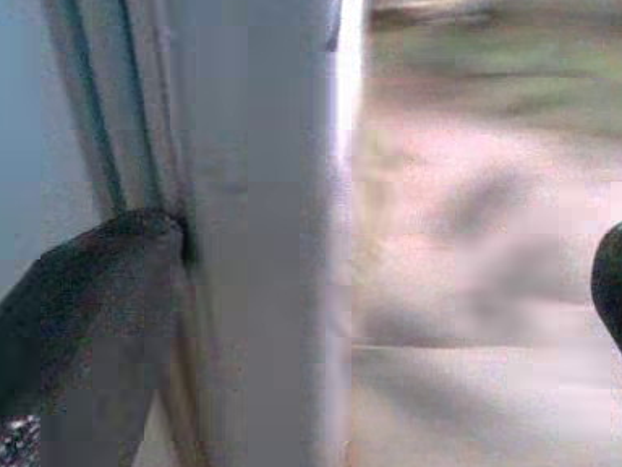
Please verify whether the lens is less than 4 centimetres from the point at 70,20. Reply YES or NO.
NO.
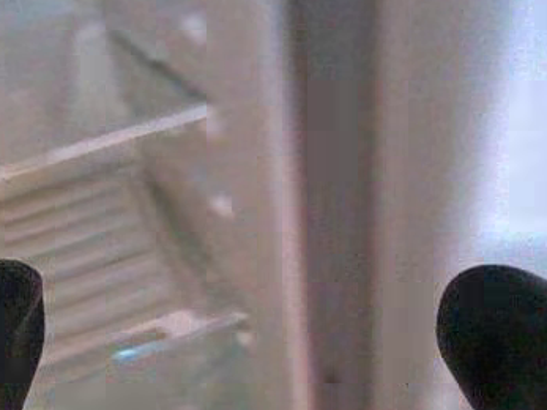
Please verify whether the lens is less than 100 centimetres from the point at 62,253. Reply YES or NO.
YES.
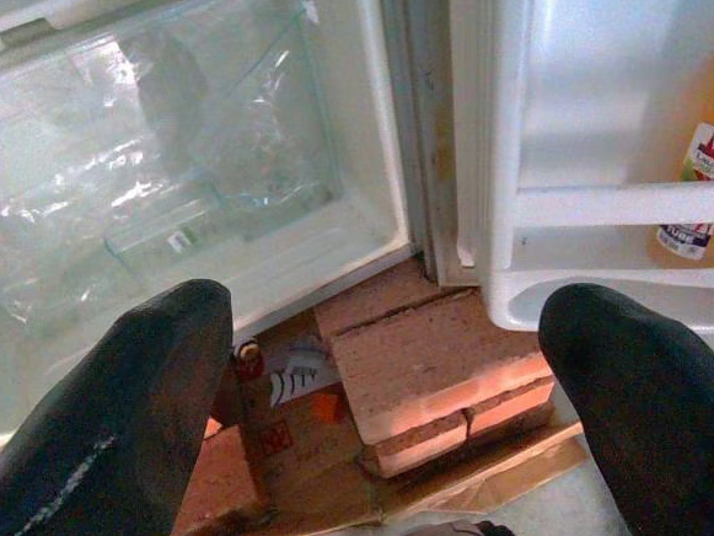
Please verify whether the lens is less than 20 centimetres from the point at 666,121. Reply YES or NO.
NO.
